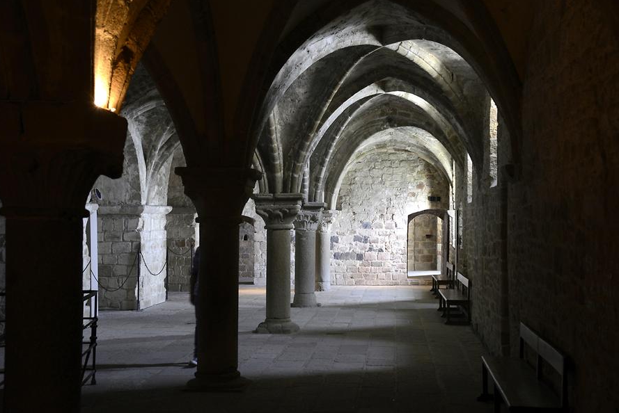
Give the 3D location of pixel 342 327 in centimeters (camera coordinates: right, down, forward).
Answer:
(49, 180, 999)

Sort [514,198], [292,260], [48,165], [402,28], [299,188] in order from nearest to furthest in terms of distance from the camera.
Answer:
1. [48,165]
2. [514,198]
3. [402,28]
4. [299,188]
5. [292,260]

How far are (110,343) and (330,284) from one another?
31.6ft

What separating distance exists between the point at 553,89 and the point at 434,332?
5.66 m

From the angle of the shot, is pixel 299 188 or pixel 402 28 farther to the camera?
pixel 299 188

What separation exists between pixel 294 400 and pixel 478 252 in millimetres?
4681

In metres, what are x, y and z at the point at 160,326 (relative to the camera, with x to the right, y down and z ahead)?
(-2.25, 1.82, 10.15)

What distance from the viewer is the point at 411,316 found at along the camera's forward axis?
1143 centimetres

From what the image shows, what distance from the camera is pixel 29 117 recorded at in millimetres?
2927

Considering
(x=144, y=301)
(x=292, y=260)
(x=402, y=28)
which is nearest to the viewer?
(x=402, y=28)

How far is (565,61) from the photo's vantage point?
4.19 meters

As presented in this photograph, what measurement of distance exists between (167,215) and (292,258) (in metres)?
3.82

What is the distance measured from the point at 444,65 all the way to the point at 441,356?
4026mm

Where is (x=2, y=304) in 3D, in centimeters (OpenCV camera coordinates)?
(-433, 138, 946)

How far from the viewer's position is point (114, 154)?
309 centimetres

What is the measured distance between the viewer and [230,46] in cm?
584

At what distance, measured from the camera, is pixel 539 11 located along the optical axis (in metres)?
5.14

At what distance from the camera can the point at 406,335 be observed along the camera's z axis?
30.4ft

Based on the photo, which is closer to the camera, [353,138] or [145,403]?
[145,403]

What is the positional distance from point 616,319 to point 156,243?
11.0 metres

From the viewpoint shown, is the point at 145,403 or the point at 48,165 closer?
the point at 48,165

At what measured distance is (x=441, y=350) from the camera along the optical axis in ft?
26.6

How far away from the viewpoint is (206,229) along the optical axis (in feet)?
19.3
